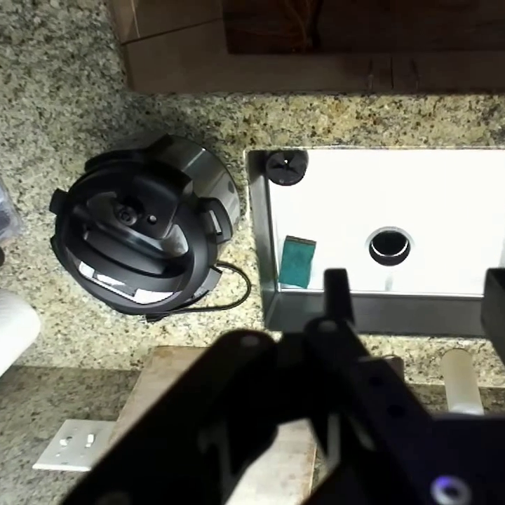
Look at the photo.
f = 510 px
How wide is the black pressure cooker at pixel (147,211) from the gripper's point of view?

~28cm.

Please report the distance between the lens and the black pressure cooker at pixel (147,211).

~68cm.

